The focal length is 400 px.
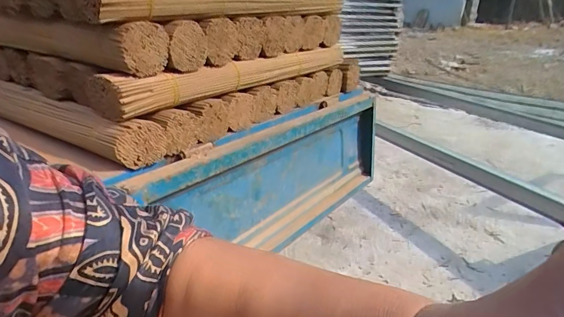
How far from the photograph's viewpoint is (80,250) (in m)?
0.21

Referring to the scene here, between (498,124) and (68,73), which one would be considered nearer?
(68,73)

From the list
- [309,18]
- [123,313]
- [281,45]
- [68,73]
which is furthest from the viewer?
[309,18]

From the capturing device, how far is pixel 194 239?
0.25 m

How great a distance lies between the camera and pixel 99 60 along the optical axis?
23.05 inches

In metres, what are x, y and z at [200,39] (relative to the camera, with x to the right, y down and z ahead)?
(-0.130, -0.190, 0.645)

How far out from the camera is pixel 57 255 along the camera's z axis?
0.20m

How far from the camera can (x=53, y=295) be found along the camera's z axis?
0.20 metres

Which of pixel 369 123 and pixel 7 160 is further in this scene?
pixel 369 123

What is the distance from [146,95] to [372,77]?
2.31 meters

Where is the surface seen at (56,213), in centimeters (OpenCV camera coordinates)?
(-11.4, 2.8, 20.4)

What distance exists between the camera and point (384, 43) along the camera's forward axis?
262.1 centimetres

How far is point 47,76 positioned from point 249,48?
35.0cm

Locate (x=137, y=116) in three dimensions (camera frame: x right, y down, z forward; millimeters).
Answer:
(-208, -61, 579)

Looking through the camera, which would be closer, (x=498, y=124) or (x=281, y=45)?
(x=281, y=45)

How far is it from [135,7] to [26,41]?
0.28m

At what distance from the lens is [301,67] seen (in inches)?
34.83

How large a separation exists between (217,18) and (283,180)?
379 millimetres

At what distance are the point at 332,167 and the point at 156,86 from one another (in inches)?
23.07

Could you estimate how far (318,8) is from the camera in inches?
35.86

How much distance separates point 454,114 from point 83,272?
2834mm

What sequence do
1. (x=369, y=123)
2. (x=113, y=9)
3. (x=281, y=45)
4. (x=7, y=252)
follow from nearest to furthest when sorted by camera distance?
(x=7, y=252) → (x=113, y=9) → (x=281, y=45) → (x=369, y=123)

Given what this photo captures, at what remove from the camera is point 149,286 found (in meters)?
0.23
